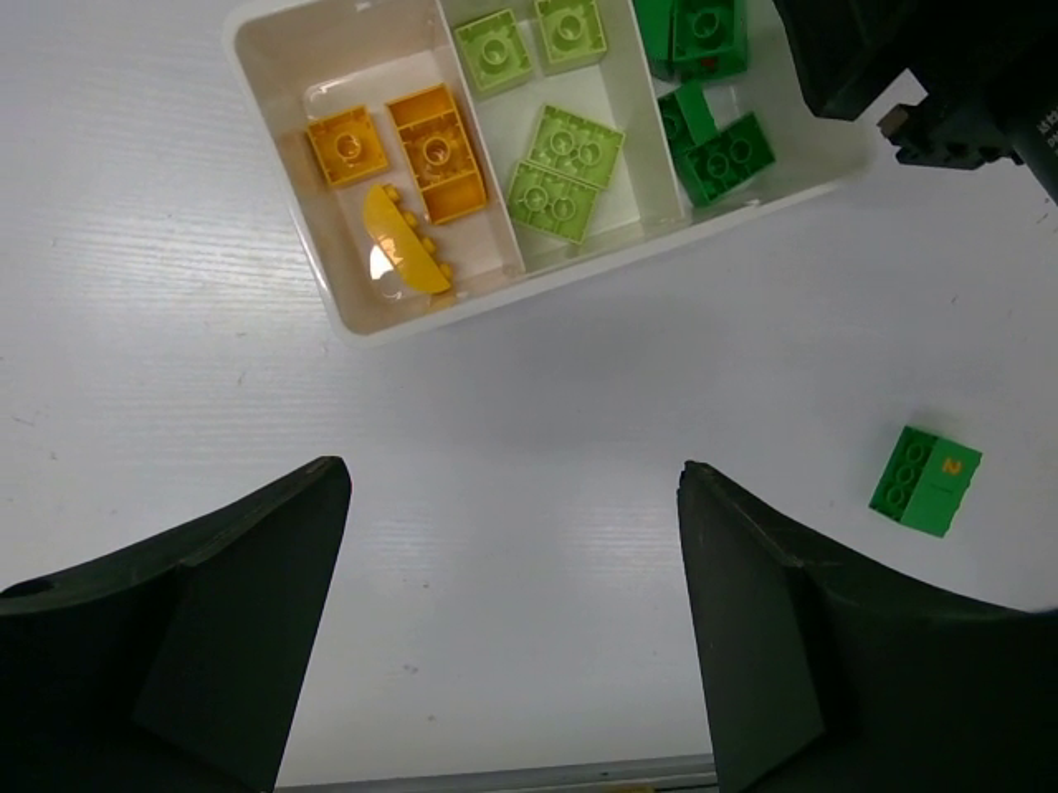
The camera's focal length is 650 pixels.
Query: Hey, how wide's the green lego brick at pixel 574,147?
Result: Somewhere near 0.031 m.
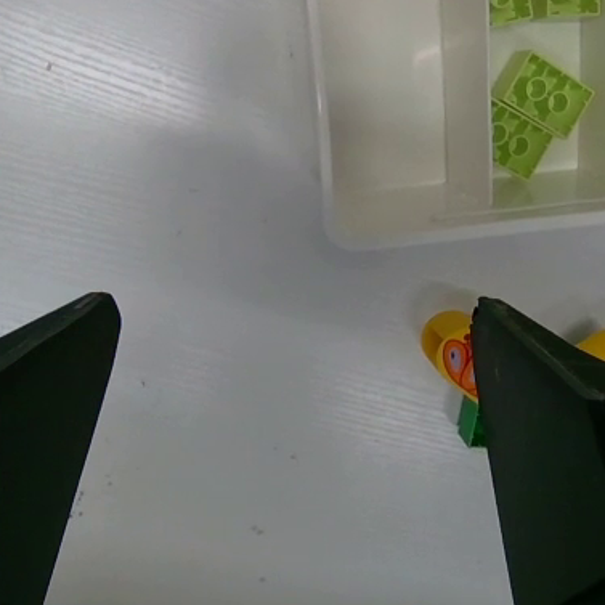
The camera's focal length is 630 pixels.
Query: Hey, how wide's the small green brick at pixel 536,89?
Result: Somewhere near 0.033 m.
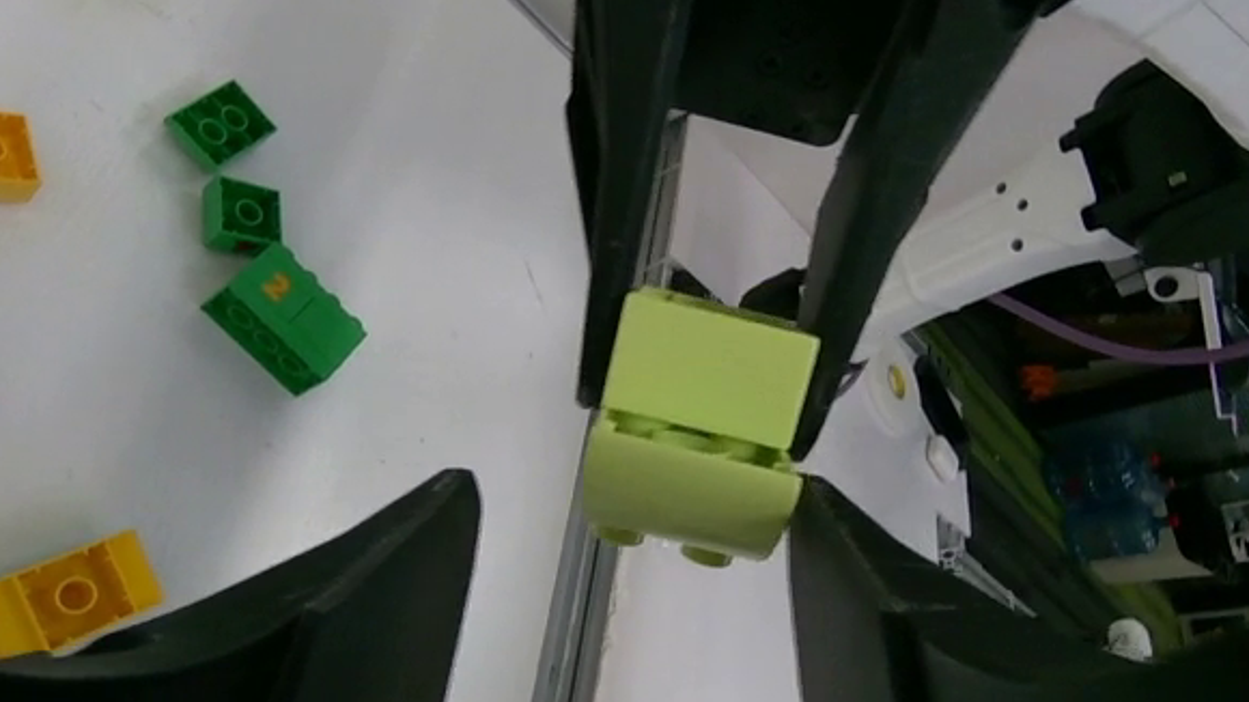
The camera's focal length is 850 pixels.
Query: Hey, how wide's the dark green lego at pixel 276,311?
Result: Somewhere near 0.061 m.
